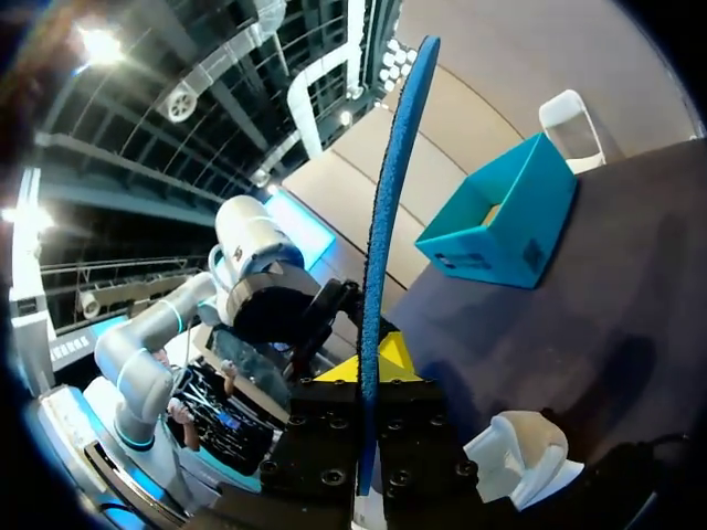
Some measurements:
<question>What's the depth to pixel (436, 324)? [meters] Digits only.</question>
<answer>0.53</answer>
<question>Compute the depth of pixel (366, 173) in camera coordinates. [meters] Digits only.</question>
<answer>2.13</answer>
<question>When you look at this picture and think about how far things are from the camera, which would you say is nearer, pixel (210, 356) or pixel (221, 127)?</question>
<answer>pixel (210, 356)</answer>
<question>How far from the camera would you say pixel (554, 197) is? [meters] Digits only.</question>
<answer>0.31</answer>
<question>What's the 3D distance pixel (554, 197) to pixel (240, 398)? [meters] Digits only.</question>
<answer>2.96</answer>
<question>Range to pixel (240, 398)? [meters] Digits only.</question>
<answer>2.06</answer>
<question>Could you estimate how far pixel (213, 104) is from the camera? [meters] Digits only.</question>
<answer>2.61</answer>
